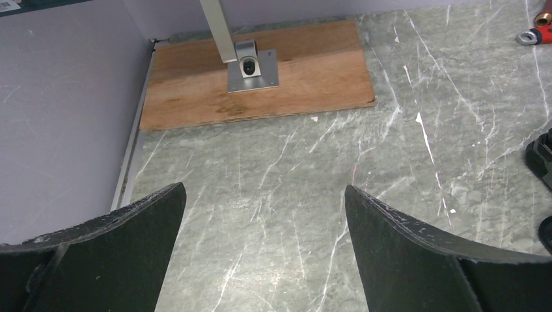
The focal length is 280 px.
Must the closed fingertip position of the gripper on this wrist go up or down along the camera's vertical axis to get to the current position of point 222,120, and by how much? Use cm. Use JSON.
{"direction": "up", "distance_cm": 8.6}

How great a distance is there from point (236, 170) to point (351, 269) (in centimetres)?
23.6

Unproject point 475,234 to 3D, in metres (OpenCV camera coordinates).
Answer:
(0.280, 0.108, 0.389)

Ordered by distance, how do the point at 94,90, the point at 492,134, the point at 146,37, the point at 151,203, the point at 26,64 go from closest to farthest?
the point at 151,203
the point at 26,64
the point at 492,134
the point at 94,90
the point at 146,37

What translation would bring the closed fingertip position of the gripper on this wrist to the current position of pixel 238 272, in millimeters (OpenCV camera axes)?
(-47, 149, 256)

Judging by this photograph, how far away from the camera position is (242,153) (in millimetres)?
494

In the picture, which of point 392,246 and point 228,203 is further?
point 228,203

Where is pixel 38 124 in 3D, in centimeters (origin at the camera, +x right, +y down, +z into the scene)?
(-33.3, -4.7, 39.1)

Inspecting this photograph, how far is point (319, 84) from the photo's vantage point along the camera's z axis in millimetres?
527

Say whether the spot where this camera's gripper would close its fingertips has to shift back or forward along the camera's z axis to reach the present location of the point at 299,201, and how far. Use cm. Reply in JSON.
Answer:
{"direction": "forward", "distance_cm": 29.2}

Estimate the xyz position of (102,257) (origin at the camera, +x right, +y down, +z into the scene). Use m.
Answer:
(-0.049, 0.029, 0.079)

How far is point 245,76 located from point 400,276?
502 mm

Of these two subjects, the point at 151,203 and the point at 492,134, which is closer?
the point at 151,203

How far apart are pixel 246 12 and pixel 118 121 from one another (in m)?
0.360

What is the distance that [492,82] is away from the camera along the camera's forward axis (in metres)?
0.496

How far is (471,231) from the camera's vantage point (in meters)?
0.392

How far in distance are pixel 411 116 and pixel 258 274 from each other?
0.365 m

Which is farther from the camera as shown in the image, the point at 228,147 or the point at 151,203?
the point at 228,147

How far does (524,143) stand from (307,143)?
34.2cm

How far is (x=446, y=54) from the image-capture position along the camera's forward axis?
21.14 inches

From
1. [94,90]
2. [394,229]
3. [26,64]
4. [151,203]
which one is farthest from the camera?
[94,90]

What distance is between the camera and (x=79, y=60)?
46.9 centimetres

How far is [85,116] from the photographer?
18.69 inches

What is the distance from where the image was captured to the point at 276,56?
570 millimetres

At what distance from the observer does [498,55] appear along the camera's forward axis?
521 mm

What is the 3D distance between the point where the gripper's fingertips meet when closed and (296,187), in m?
0.308

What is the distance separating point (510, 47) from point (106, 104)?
0.771m
